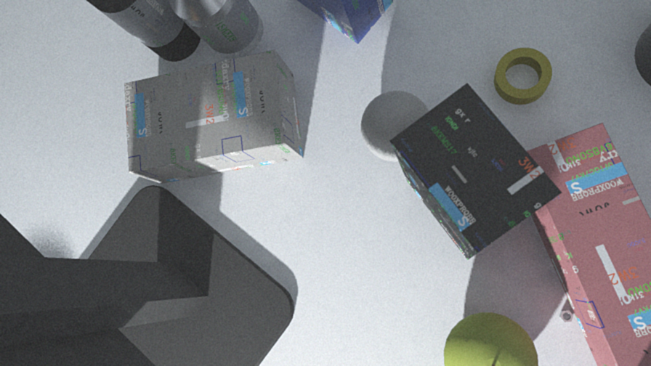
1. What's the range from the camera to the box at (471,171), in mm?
About 339 millimetres
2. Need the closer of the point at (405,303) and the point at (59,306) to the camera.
The point at (59,306)
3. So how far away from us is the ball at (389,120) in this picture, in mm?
About 459 millimetres
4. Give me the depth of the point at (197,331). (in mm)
About 524 millimetres
